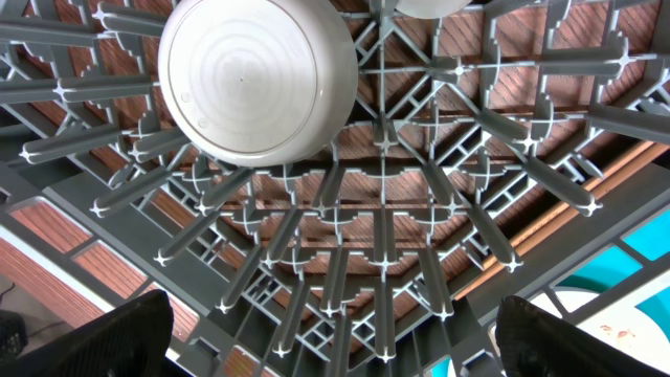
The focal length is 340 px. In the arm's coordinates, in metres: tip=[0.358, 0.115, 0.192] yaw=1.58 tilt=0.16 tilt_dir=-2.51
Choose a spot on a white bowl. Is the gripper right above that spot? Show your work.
White bowl: pixel (259, 63)
Going straight down, the gripper lands at: (357, 155)
Offset right in the image ≈ -0.049 m
Offset up in the image ≈ 0.067 m
Image right, in the arm's axes = (cos(yaw), sin(yaw)) = (cos(1.58), sin(1.58)) = (-0.009, 1.000)
Image up, in the arm's axes = (-sin(yaw), cos(yaw)) = (-1.000, -0.009)
Move = offset right * image right + offset up * image up = -0.049 * (-0.009, 1.000) + 0.067 * (-1.000, -0.009) = (-0.067, -0.050) m
Target = tip + move = (0.358, 0.115) + (-0.067, -0.050) = (0.291, 0.065) m
Length of the move = sqrt((-0.067)^2 + (-0.050)^2) = 0.084 m
Lined up (within 0.02 m)? 0.084 >= 0.02, so no
